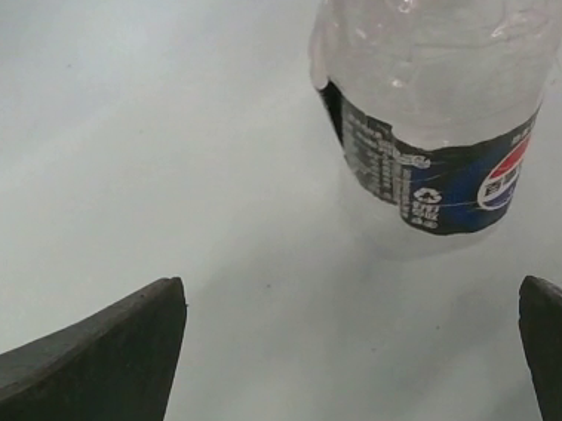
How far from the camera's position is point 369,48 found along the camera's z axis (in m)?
0.12

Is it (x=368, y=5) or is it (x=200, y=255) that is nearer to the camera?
(x=368, y=5)

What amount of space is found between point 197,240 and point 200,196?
0.75 inches

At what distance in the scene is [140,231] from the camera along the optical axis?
23.2 centimetres

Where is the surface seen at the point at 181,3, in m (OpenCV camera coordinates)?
(-0.046, -0.098, 0.286)

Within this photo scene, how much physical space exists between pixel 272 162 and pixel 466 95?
12.2 centimetres

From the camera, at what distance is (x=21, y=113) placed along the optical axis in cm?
27.0

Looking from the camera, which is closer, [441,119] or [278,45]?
[441,119]

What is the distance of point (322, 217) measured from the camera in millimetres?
221

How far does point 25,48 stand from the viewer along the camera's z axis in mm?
288

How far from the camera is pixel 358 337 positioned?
0.647 ft

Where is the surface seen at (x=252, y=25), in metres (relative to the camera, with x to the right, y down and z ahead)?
(-0.012, -0.085, 0.272)

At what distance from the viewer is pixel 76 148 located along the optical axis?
25.5 centimetres

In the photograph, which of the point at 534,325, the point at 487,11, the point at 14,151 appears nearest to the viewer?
the point at 487,11

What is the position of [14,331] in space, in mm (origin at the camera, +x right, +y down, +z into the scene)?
(-96, 44, 222)

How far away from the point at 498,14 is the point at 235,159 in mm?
145

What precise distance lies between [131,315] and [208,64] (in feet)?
0.55

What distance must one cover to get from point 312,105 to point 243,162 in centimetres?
3.8

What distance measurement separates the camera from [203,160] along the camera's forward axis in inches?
9.53

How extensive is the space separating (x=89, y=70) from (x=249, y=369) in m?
0.16

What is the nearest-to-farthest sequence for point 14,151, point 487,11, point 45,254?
1. point 487,11
2. point 45,254
3. point 14,151

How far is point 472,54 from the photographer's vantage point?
0.379 feet
